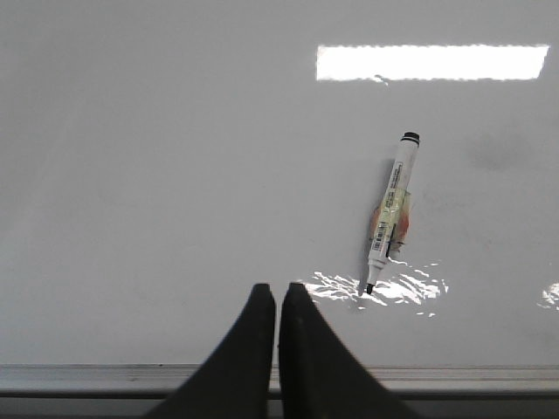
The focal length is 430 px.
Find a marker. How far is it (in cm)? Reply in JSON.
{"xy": [390, 224], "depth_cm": 34.2}
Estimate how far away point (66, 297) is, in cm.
34.3
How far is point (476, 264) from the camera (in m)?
0.360
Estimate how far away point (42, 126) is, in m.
0.385
